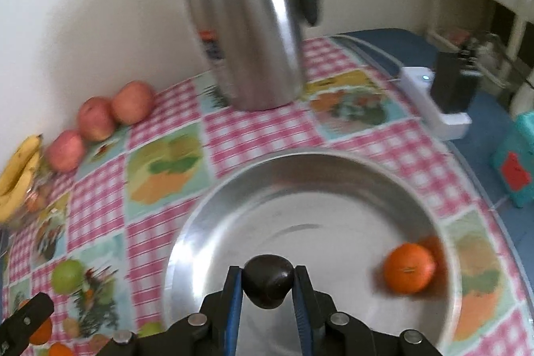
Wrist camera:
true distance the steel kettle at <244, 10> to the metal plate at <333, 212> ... 21.7 centimeters
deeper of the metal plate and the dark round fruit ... the metal plate
